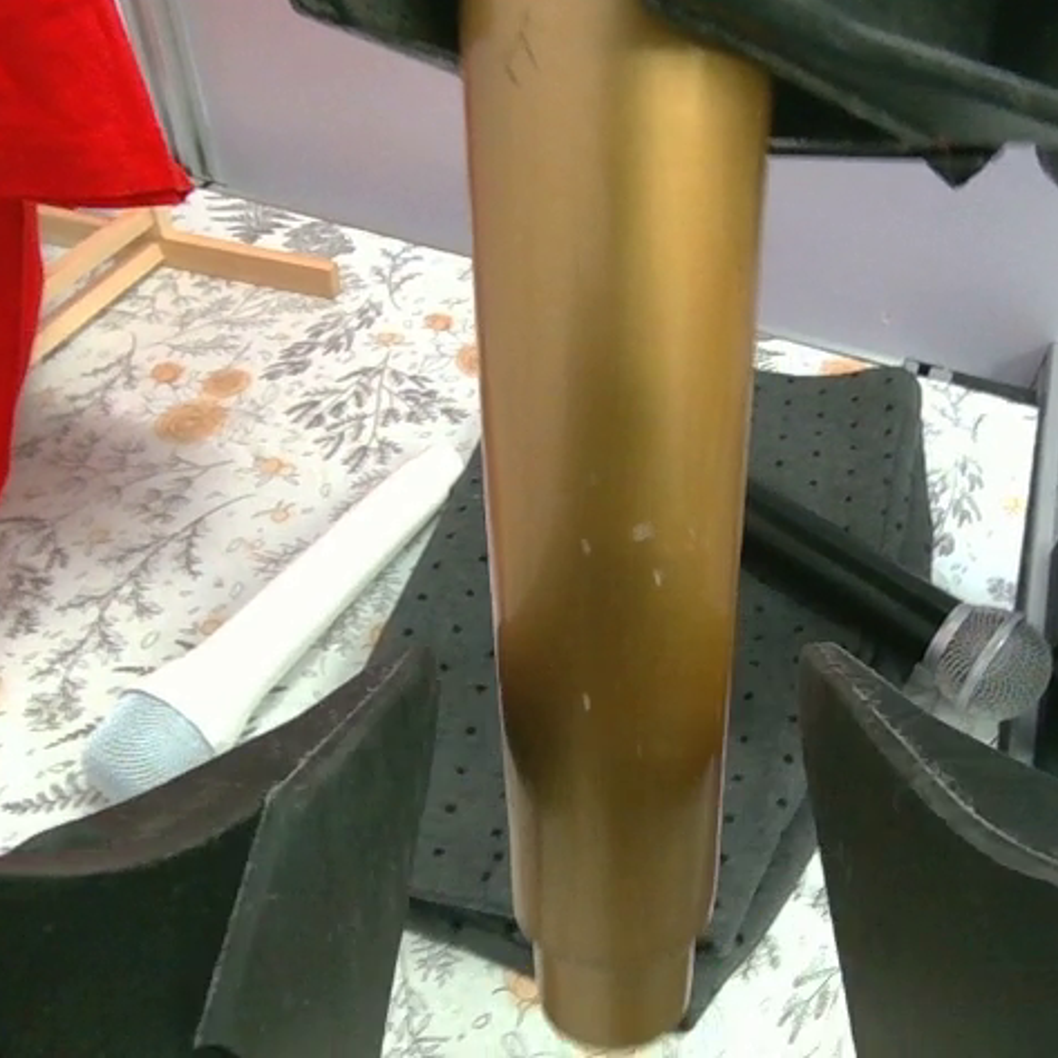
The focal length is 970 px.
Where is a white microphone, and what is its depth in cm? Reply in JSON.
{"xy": [182, 712], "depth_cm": 36.5}
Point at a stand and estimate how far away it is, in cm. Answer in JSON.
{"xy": [128, 242], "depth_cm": 65.1}
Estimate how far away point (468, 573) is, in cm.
46.2
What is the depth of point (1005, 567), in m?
0.520
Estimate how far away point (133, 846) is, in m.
0.069
